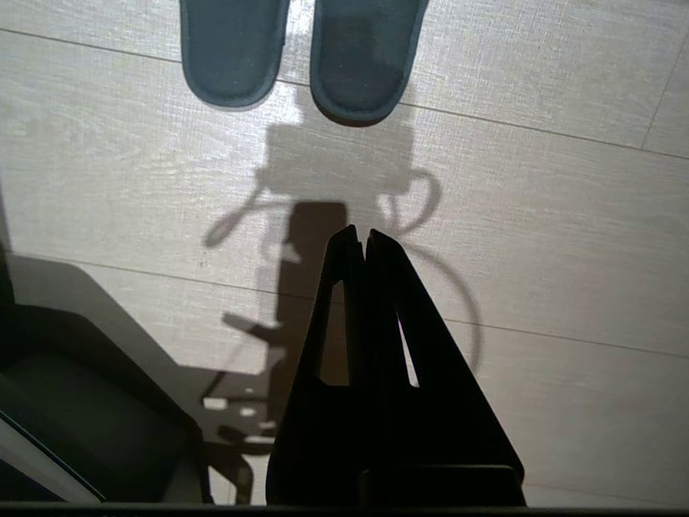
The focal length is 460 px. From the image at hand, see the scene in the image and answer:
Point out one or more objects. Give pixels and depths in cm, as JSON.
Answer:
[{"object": "slippers", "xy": [359, 57], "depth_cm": 36.9}]

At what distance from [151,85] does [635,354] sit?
0.555 meters

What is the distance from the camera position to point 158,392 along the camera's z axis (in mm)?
496

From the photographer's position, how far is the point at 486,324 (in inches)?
19.16

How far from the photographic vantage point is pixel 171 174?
16.43 inches

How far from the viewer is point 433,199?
0.437m

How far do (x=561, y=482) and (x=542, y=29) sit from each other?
50.9 centimetres

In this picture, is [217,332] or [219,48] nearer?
[219,48]

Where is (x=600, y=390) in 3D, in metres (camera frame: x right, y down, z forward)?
(0.285, 0.147, 0.523)

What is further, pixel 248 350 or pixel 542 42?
pixel 248 350

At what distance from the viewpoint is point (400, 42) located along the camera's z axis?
0.367m

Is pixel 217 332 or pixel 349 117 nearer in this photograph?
pixel 349 117

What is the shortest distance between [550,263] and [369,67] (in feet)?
0.852

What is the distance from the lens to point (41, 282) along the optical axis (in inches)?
17.61

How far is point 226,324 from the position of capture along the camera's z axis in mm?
472

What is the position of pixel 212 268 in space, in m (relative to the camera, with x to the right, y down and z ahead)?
(-0.130, 0.009, 0.451)

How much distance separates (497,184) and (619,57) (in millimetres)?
143

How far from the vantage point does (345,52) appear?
14.48 inches
